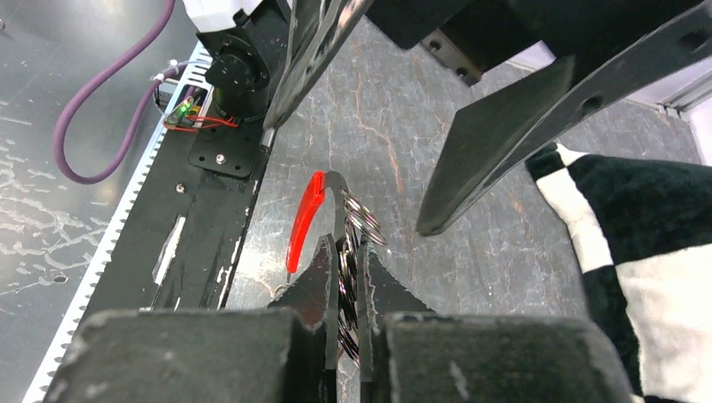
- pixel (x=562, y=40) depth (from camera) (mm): 138
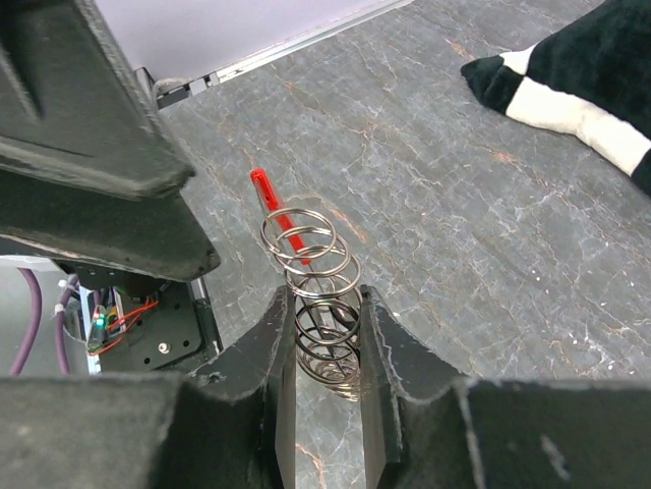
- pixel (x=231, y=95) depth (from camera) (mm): 555
